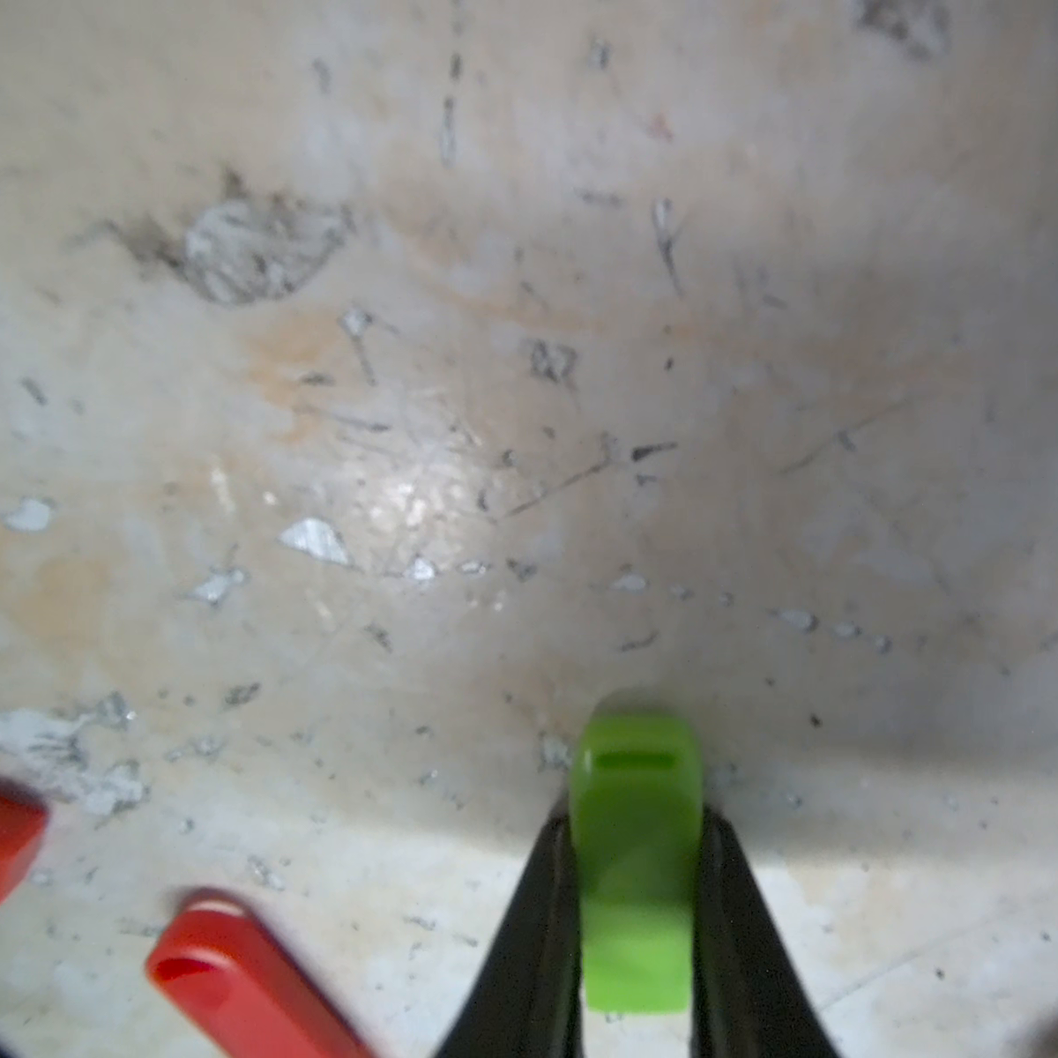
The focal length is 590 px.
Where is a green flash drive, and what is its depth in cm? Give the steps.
Pixel: (637, 778)
Edge pixels: (577, 863), (698, 863)
Span in the image = 698 - 577 = 121 px
Real span: about 1.6 cm
Depth = focal length * real span / span in the image = 590 * 1.6 / 121 = 7.8 cm
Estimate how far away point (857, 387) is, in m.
0.064
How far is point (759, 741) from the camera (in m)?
0.084
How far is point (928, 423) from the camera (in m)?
0.065
